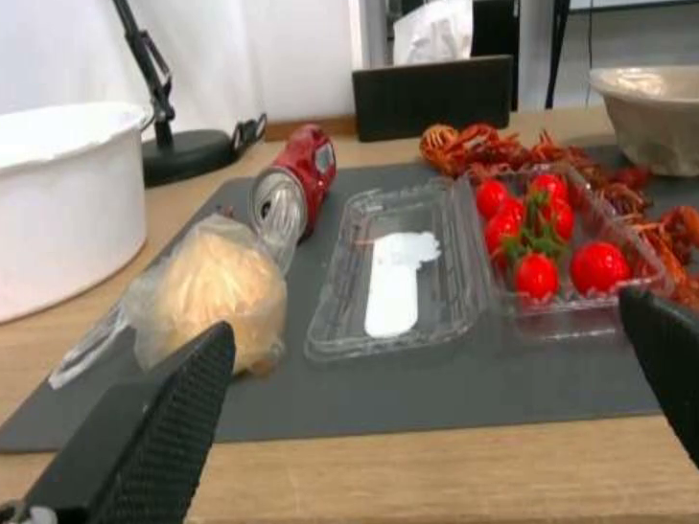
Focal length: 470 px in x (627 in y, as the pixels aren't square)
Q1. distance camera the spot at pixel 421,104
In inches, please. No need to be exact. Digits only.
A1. 27

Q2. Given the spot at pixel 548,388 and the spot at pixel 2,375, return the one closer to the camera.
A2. spot at pixel 548,388

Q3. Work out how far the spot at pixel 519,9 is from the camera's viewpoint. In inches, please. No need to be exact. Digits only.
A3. 98

